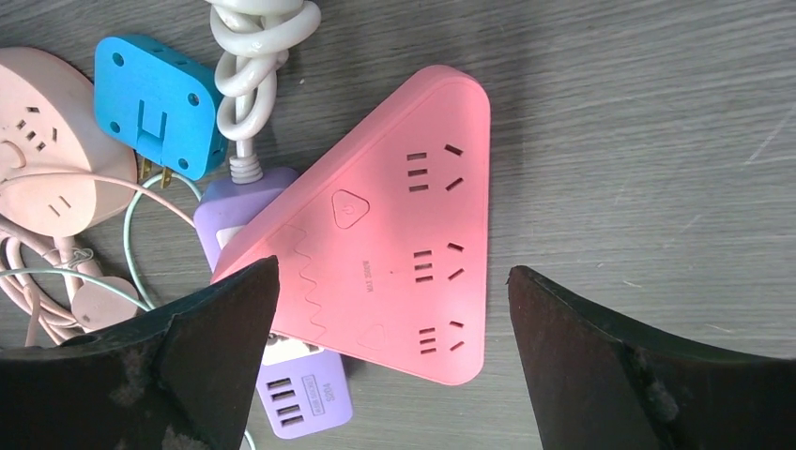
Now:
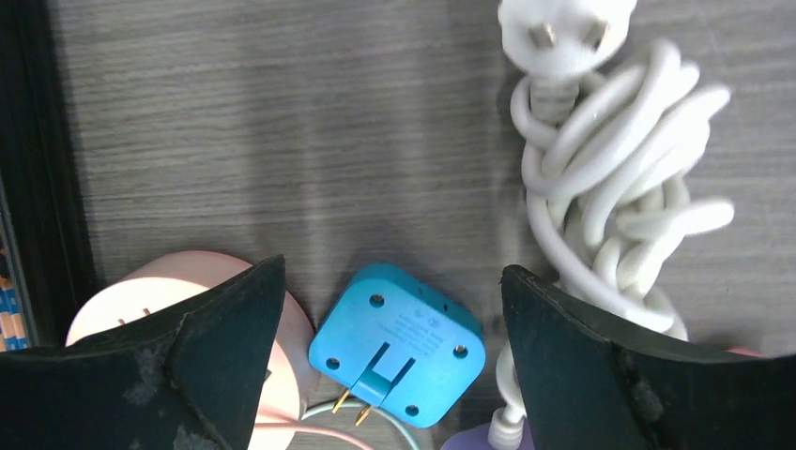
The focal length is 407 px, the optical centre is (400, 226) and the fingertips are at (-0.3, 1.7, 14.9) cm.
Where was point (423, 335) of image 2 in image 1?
[162, 87]
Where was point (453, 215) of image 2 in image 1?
out of view
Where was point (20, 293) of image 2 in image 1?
out of view
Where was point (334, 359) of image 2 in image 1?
[114, 122]
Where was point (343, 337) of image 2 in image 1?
[111, 100]
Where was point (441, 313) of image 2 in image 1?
[166, 63]
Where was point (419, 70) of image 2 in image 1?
out of view
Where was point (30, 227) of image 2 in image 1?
out of view
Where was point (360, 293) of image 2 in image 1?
[105, 53]
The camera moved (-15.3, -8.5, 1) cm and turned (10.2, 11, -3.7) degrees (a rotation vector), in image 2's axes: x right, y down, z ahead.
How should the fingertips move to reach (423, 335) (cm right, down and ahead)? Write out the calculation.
Same point in image 1: (162, 87)
Lens distortion: small
Corrected for the turn = (162, 87) rotated by (-10.2, -11, 3.7) degrees = (67, 132)
Shift in x = 67 - 423 = -356 px
Pixels from centre = 67 - 400 = -333 px
Depth = (focal length * move right - pixels from centre * move ahead) / shift = (407 * (-15.3) - (-333) * 1) / (-356) = (-6227.1 - (-333)) / (-356) = -5894.1 / (-356) = 16.6 cm
Right of the camera = (x - centre x) * depth / focal length = (423 - 400) * 16.6 / 407 = 0.9 cm
Down from the camera = (y - centre y) * depth / focal length = (335 - 226) * 16.6 / 407 = 4.4 cm
Offset = (right, down, depth) - fingertips = (0.9, 4.4, 16.6) - (-0.3, 1.7, 14.9) = (1.2, 2.7, 1.7) cm
Between the fingers? no
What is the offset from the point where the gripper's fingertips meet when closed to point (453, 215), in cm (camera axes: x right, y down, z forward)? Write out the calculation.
Same point in image 1: out of view, so can't triangulate
Depth by eye ~ 16.5 cm
Right of the camera = (x - centre x) * depth / focal length = (453 - 400) * 16.5 / 407 = 2.1 cm
Down from the camera = (y - centre y) * depth / focal length = (215 - 226) * 16.5 / 407 = -0.4 cm
Offset = (right, down, depth) - fingertips = (2.1, -0.4, 16.5) - (-0.3, 1.7, 14.9) = (2.4, -2.1, 1.6) cm
Between the fingers? no
